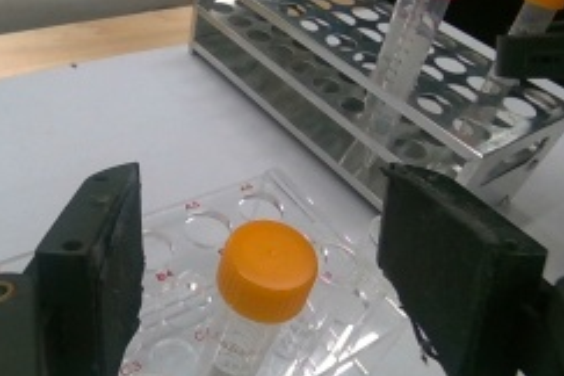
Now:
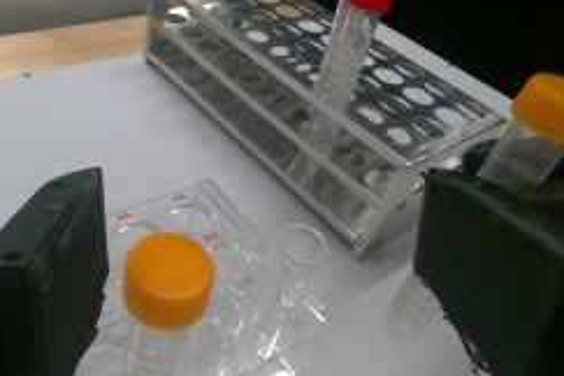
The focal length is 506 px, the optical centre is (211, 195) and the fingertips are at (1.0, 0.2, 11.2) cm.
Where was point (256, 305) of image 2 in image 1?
[335, 299]
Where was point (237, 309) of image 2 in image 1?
[317, 304]
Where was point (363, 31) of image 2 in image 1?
[429, 16]
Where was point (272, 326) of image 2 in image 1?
[353, 321]
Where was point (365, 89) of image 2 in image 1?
[424, 78]
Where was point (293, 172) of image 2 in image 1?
[346, 164]
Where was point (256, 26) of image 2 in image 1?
[306, 15]
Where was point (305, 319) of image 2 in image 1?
[386, 314]
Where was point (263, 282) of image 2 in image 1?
[341, 276]
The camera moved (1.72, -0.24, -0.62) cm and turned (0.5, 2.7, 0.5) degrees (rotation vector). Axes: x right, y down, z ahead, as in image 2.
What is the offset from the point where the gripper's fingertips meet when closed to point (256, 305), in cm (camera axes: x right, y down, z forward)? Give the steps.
Same point in image 1: (335, 299)
Lens distortion: small
Corrected for the turn = (335, 299) rotated by (-0.5, -2.7, -0.5) degrees = (311, 302)
Parallax in x = 311 - 256 = 55 px
Pixels from centre = 311 - 211 = 100 px
Depth = (focal length * move right - pixels from centre * move ahead) / parallax = (506 * 1.72 - 100 * (-0.62)) / 55 = (870.32 - (-62)) / 55 = 932.32 / 55 = 17.0 cm
Right of the camera = (x - centre x) * depth / focal length = (256 - 211) * 17.0 / 506 = 1.5 cm
Down from the camera = (y - centre y) * depth / focal length = (305 - 195) * 17.0 / 506 = 3.7 cm
Offset = (right, down, depth) - fingertips = (1.5, 3.7, 17.0) - (1.0, 0.2, 11.2) = (0.5, 3.5, 5.8) cm
Between the fingers? no
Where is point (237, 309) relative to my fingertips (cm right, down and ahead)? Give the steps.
Same point in image 1: (317, 304)
Lens distortion: small
Corrected for the turn = (317, 304) rotated by (-0.5, -2.7, -0.5) degrees = (293, 307)
Parallax in x = 293 - 237 = 56 px
Pixels from centre = 293 - 211 = 82 px
Depth = (focal length * move right - pixels from centre * move ahead) / parallax = (506 * 1.72 - 82 * (-0.62)) / 56 = (870.32 - (-50.84)) / 56 = 921.16 / 56 = 16.4 cm
Right of the camera = (x - centre x) * depth / focal length = (237 - 211) * 16.4 / 506 = 0.8 cm
Down from the camera = (y - centre y) * depth / focal length = (309 - 195) * 16.4 / 506 = 3.7 cm
Offset = (right, down, depth) - fingertips = (0.8, 3.7, 16.4) - (1.0, 0.2, 11.2) = (-0.2, 3.5, 5.2) cm
Between the fingers? no
